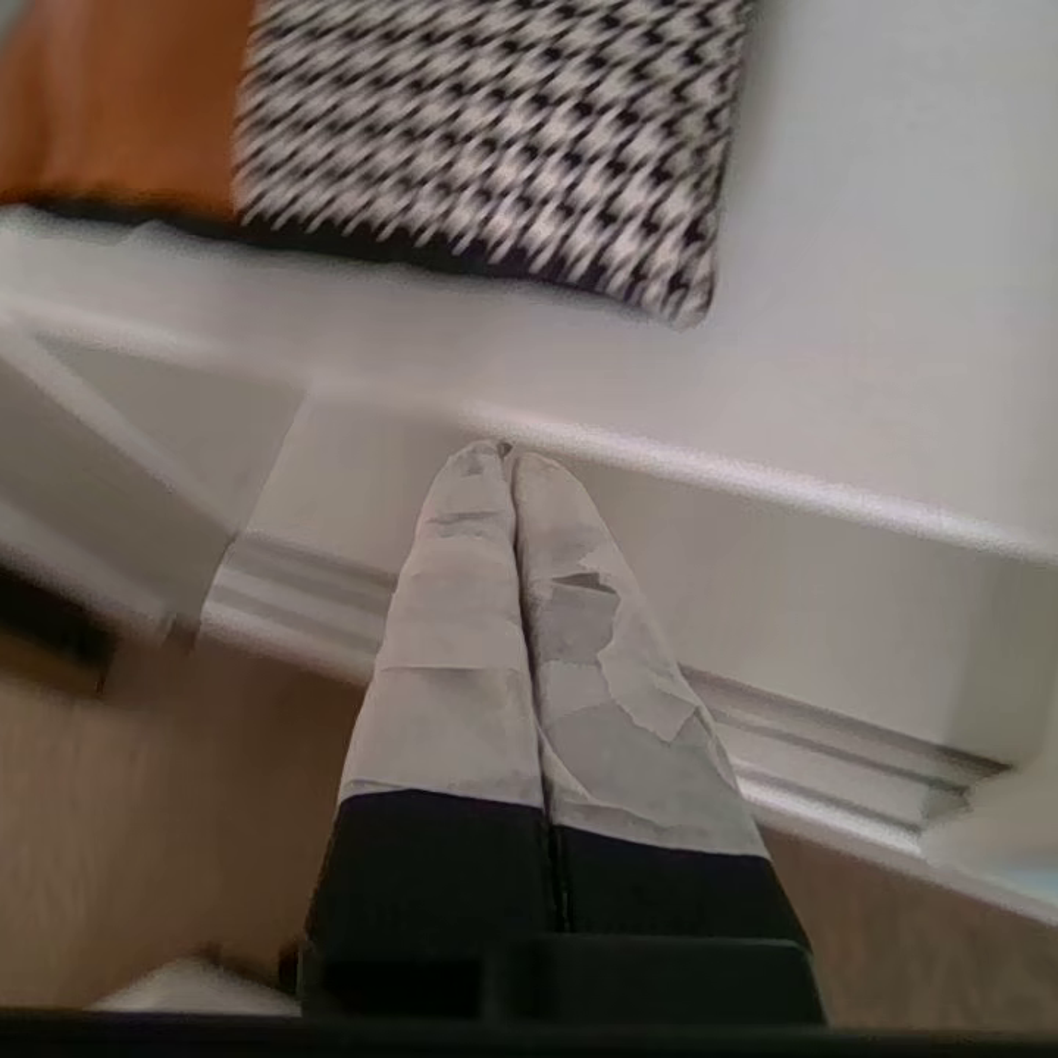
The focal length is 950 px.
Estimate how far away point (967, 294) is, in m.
0.428
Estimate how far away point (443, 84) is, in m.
0.426
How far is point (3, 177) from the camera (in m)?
0.507
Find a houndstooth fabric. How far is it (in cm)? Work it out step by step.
Pixel: (487, 130)
Opposite edges: (243, 95), (723, 163)
Span in pixels = √((723 − 243)² + (163 − 95)²) = 485 px
True span ≈ 23.0 cm
Depth = focal length × true span / span in pixels = 950 × 23.0 / 485 = 45.1 cm
